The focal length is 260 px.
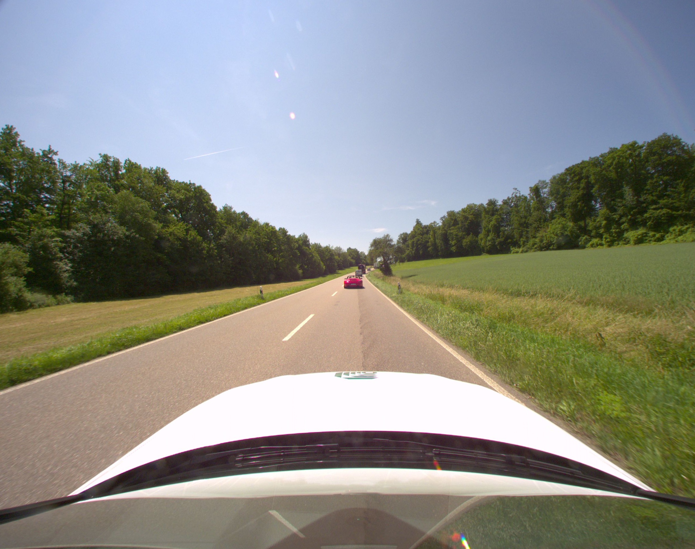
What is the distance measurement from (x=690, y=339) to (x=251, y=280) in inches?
2974

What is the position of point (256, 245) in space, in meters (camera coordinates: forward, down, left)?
(75.13, -7.78, 27.66)

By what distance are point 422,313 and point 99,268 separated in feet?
153

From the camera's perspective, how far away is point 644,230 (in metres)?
79.0

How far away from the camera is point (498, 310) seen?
1001 centimetres

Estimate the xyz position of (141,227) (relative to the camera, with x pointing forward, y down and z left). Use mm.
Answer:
(42067, -7211, 34055)

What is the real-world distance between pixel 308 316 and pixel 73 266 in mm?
45426

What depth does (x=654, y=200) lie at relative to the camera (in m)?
77.9

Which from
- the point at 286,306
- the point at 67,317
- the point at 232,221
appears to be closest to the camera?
the point at 286,306

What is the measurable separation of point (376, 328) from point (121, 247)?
155ft

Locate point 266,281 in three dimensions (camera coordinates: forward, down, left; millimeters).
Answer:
(78545, 2442, 25787)

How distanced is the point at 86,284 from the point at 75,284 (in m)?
1.87

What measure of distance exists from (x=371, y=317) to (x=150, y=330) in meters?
6.46

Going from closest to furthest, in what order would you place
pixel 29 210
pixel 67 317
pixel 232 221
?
pixel 67 317, pixel 29 210, pixel 232 221

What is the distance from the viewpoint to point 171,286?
170 ft

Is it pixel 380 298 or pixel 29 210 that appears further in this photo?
pixel 29 210

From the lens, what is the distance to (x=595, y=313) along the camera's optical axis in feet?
25.1

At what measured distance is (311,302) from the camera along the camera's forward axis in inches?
565

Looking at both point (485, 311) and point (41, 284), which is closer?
point (485, 311)

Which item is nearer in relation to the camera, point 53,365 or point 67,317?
point 53,365

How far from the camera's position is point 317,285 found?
116 feet

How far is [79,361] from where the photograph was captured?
5.05 meters

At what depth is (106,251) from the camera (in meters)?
36.9
